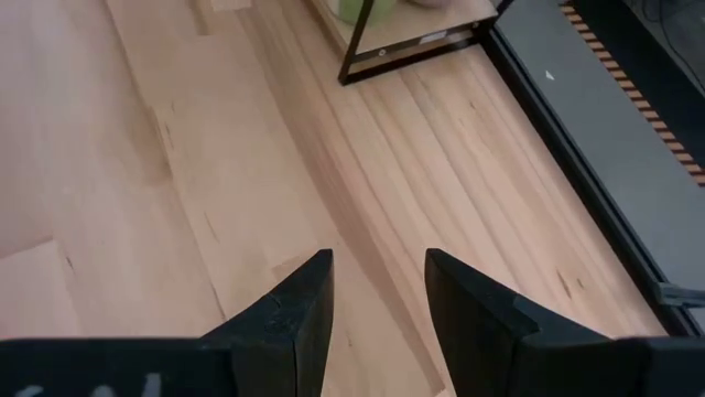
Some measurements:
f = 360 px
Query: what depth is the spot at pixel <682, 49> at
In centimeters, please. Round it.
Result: 194 cm
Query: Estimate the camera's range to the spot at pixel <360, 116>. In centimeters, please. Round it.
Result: 37 cm
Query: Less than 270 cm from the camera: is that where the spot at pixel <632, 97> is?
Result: yep
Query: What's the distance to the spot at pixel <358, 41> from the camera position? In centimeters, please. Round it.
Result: 32 cm
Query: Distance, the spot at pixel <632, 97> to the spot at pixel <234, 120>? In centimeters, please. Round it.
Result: 212 cm
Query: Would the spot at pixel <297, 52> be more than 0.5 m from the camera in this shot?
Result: nope
